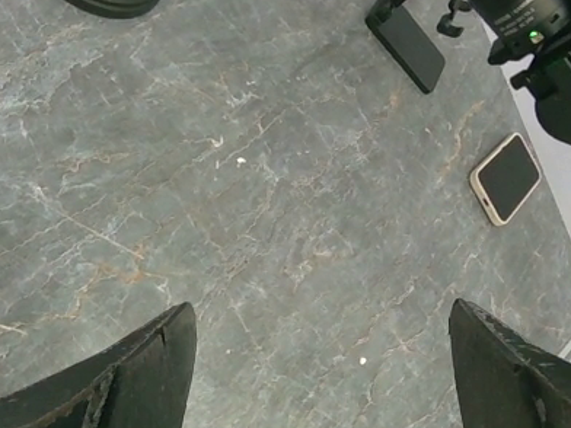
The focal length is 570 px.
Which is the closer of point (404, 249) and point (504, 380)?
point (504, 380)

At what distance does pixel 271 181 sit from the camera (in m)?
0.491

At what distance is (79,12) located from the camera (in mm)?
428

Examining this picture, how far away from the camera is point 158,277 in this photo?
1.333 feet

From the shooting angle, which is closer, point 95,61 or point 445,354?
point 95,61

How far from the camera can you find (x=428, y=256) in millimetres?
591

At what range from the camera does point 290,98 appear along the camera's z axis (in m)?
0.531

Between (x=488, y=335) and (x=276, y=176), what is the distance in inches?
15.38

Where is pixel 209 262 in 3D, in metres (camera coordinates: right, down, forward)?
(-0.057, 0.037, 0.434)

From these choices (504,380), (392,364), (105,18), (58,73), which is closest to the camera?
(504,380)

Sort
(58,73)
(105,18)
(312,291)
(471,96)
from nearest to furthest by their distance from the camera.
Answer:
(58,73)
(105,18)
(312,291)
(471,96)

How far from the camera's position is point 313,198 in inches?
20.29

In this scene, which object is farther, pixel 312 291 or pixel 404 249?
pixel 404 249

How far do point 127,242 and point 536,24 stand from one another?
11.86 inches

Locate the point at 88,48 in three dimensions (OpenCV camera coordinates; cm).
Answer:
(-14.0, -11.7, 42.4)

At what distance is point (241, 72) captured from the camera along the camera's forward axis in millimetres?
504

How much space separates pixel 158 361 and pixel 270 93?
0.424 meters

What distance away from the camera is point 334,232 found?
51.9 centimetres

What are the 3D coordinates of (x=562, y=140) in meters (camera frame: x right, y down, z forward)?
(0.182, -0.048, 0.364)

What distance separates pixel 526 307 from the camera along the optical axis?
2.222ft

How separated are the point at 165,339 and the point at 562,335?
72.0 centimetres

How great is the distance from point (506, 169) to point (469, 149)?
0.064 meters

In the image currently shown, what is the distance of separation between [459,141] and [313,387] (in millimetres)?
373
